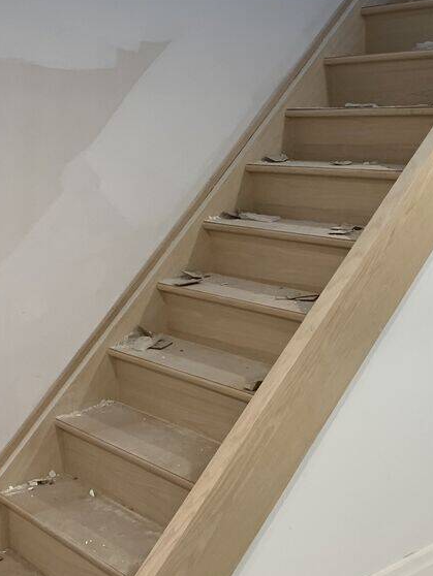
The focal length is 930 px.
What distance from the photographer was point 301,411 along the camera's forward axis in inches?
101

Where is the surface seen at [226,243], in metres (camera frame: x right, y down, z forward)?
(0.04, -0.17, 3.42)

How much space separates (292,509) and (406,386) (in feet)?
1.83

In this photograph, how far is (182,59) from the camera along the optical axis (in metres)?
3.33

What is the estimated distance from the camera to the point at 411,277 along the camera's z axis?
9.19ft

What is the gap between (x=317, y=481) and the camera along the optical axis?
2.69m

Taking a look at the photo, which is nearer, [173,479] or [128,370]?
[173,479]

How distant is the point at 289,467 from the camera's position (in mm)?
2571

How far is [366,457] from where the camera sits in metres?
2.82

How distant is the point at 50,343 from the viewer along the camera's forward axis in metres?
3.17

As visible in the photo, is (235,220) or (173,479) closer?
(173,479)

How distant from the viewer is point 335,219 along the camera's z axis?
3294mm

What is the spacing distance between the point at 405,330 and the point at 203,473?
80 centimetres

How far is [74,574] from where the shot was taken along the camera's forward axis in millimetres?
2769

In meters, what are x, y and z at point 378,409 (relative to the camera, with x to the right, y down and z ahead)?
(0.50, 0.37, 2.83)

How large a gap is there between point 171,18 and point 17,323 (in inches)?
47.0

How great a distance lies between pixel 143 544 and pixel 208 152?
1471 mm

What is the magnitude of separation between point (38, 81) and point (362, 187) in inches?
44.5

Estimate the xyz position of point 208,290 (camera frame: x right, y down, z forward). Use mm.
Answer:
(-27, 8, 3232)

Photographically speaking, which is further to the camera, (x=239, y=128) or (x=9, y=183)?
(x=239, y=128)

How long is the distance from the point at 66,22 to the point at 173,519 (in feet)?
5.34
